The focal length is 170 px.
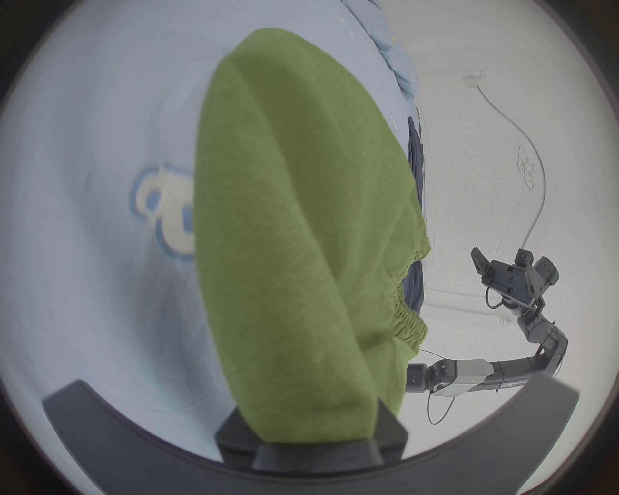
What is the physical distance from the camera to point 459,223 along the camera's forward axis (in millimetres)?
597

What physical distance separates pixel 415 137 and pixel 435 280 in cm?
61.5

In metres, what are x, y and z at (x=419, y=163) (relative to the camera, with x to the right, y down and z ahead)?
(0.362, -0.278, 0.454)

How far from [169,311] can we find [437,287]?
0.90 m

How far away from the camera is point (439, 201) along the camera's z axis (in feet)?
2.18

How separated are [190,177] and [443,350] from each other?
1007mm

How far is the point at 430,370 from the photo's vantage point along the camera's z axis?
317mm

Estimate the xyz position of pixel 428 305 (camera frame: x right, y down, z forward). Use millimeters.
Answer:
(570, 273, 671)

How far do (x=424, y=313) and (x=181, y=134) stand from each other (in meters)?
0.94

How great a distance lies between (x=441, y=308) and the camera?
626mm

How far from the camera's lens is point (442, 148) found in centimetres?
64.5

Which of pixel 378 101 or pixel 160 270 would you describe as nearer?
pixel 160 270

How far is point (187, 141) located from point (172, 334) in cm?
8.4

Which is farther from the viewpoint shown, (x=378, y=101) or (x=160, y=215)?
(x=378, y=101)

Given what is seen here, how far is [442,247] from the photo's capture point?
64.9 cm

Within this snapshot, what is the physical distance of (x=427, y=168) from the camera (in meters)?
0.71

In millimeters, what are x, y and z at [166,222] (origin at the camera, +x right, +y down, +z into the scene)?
(-57, -10, 54)

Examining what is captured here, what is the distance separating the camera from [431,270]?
2.223 feet

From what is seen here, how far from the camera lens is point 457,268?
0.59m

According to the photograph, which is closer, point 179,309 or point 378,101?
point 179,309

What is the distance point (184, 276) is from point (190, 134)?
0.06 meters
